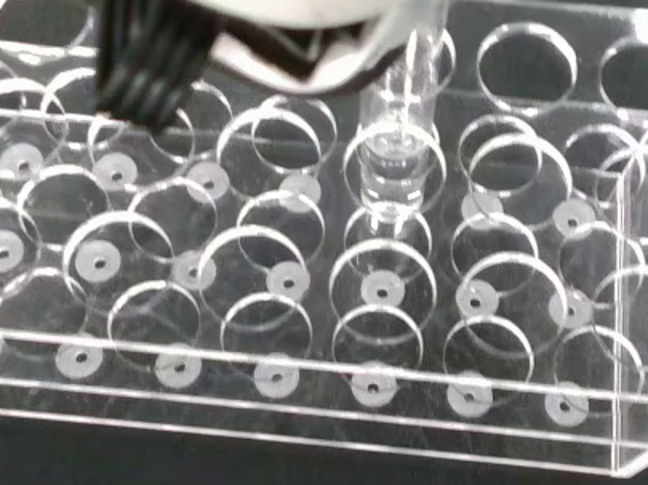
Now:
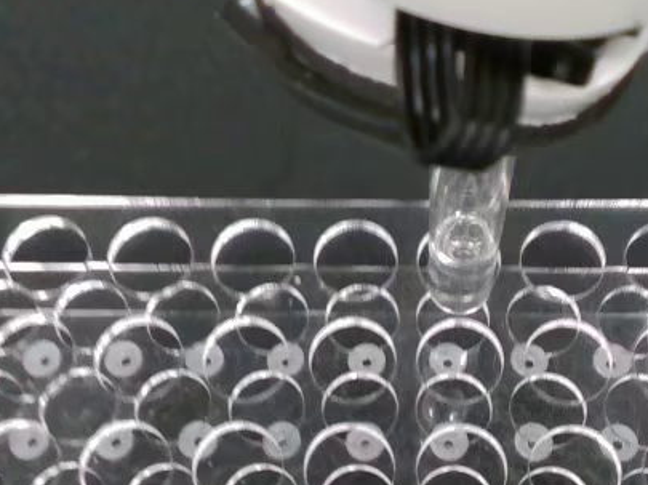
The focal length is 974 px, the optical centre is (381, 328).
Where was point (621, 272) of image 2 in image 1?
[590, 112]
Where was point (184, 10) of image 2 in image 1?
out of view
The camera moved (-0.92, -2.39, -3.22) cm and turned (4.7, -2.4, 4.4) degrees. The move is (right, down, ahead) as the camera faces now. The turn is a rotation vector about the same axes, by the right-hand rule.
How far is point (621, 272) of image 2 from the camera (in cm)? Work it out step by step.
Match in image 1: (590, 112)
Lens distortion: small
Corrected for the turn = (590, 112) rotated by (-4.7, 2.4, -4.4) degrees = (615, 176)
Disparity in y = 176 - 272 = -96 px
Pixels from centre = 176 - 328 = -152 px
Depth = (focal length * move down - pixels from centre * move ahead) / disparity = (974 * (-2.39) - (-152) * (-3.22)) / (-96) = (-2327.86 - 489.44) / (-96) = -2817.3 / (-96) = 29.3 cm
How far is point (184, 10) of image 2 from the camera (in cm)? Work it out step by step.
Match in image 1: out of view, so can't triangulate
Estimated depth ~ 33.6 cm
